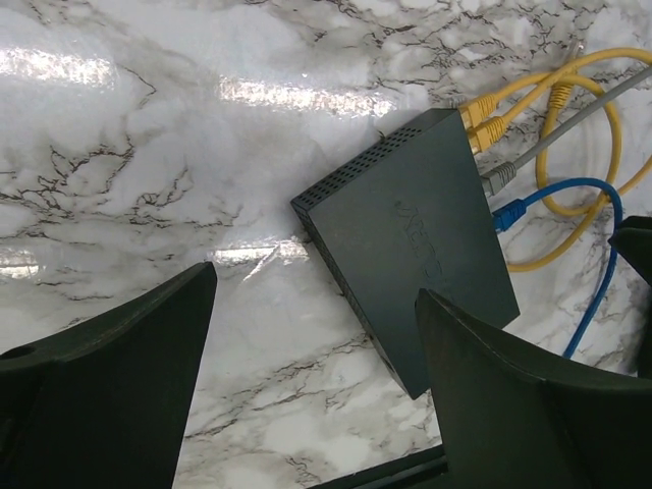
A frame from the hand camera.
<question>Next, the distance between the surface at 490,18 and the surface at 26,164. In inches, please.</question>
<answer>10.1</answer>
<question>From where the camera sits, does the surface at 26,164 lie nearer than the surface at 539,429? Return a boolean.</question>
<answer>false</answer>
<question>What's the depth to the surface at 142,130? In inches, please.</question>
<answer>6.8</answer>
